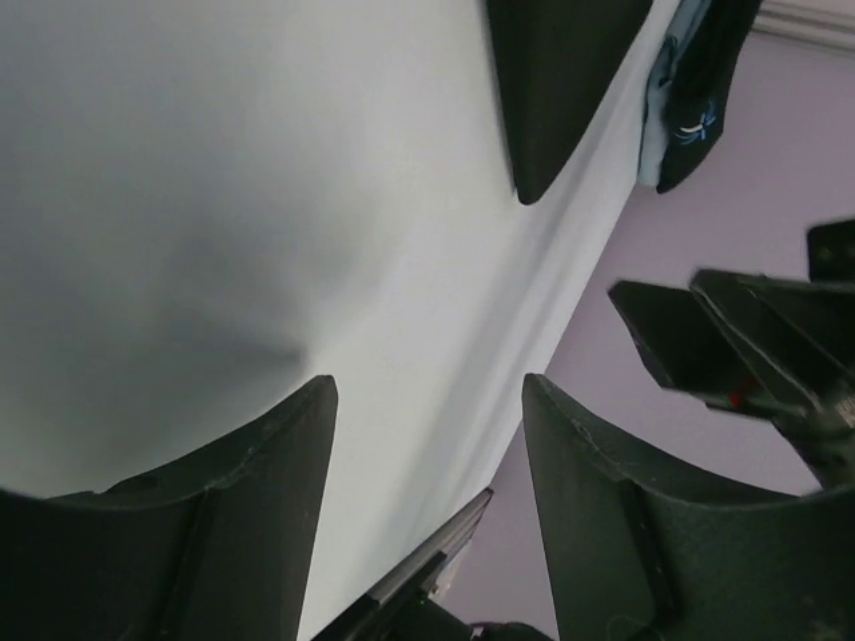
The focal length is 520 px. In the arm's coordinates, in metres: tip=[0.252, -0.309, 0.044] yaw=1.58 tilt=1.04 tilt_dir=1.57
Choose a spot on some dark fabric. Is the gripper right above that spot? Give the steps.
Dark fabric: pixel (696, 107)
Spot straight below the gripper: (338, 337)
Error right in the picture ≈ 0.389 m
Error up in the picture ≈ -0.095 m (measured parallel to the ground, though from here the point appears above the landing spot)
Picture right, in the arm's axes = (cos(yaw), sin(yaw)) = (cos(1.58), sin(1.58)) = (-0.009, 1.000)
Picture up, in the arm's axes = (-sin(yaw), cos(yaw)) = (-1.000, -0.009)
Move = error right × picture right + error up × picture up = 0.389 × (-0.009, 1.000) + (-0.095) × (-1.000, -0.009) = (0.091, 0.390) m
Goal = tip + move = (0.252, -0.309) + (0.091, 0.390) = (0.343, 0.081) m
Distance to move = √(0.091² + 0.390²) = 0.400 m
Lined up (within 0.02 m)? 0.400 ≥ 0.02, so no
